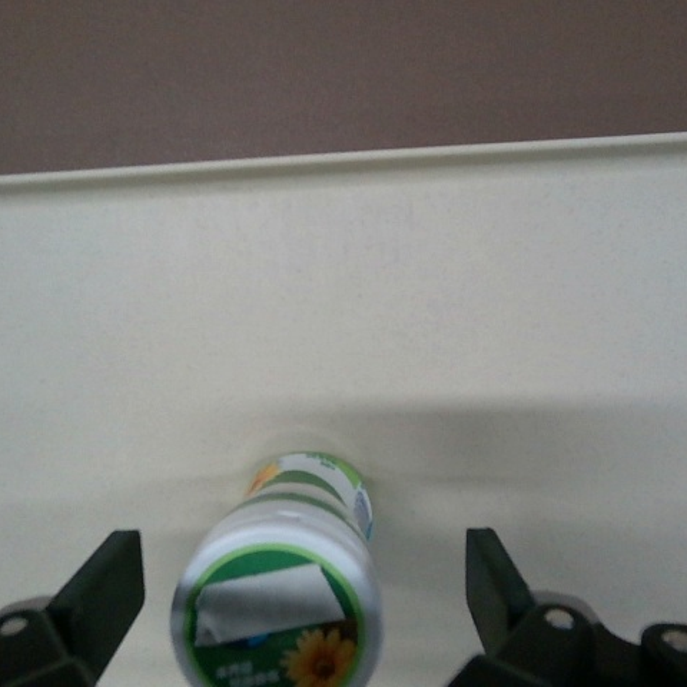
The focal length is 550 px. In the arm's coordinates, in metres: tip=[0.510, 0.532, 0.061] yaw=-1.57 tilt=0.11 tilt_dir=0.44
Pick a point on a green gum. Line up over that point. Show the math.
Green gum: pixel (279, 598)
Where the gripper would land: (307, 533)
Gap right in the picture: about -0.003 m
Gap up in the picture: about -0.005 m
Picture right, in the arm's axes = (cos(yaw), sin(yaw)) = (cos(-1.57), sin(-1.57)) = (0.001, -1.000)
Picture up, in the arm's axes = (-sin(yaw), cos(yaw)) = (1.000, 0.001)
Move = gap right * picture right + gap up * picture up = -0.003 * (0.001, -1.000) + (-0.005) * (1.000, 0.001) = (-0.005, 0.003) m
New position = tip + move = (0.510, 0.532) + (-0.005, 0.003) = (0.505, 0.535) m
Distance to move = sqrt((-0.005)^2 + 0.003^2) = 0.006 m
Lined up before moving (within 0.02 m)? 0.006 < 0.02, so yes
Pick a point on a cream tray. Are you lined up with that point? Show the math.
Cream tray: pixel (450, 286)
Where the gripper would land: (307, 533)
Gap right in the picture: about 0.051 m
Gap up in the picture: about 0.072 m
Picture right, in the arm's axes = (cos(yaw), sin(yaw)) = (cos(-1.57), sin(-1.57)) = (0.001, -1.000)
Picture up, in the arm's axes = (-sin(yaw), cos(yaw)) = (1.000, 0.001)
Move = gap right * picture right + gap up * picture up = 0.051 * (0.001, -1.000) + 0.072 * (1.000, 0.001) = (0.072, -0.051) m
New position = tip + move = (0.510, 0.532) + (0.072, -0.051) = (0.582, 0.481) m
Distance to move = sqrt(0.072^2 + (-0.051)^2) = 0.088 m
Lined up (within 0.02 m)? 0.088 >= 0.02, so no
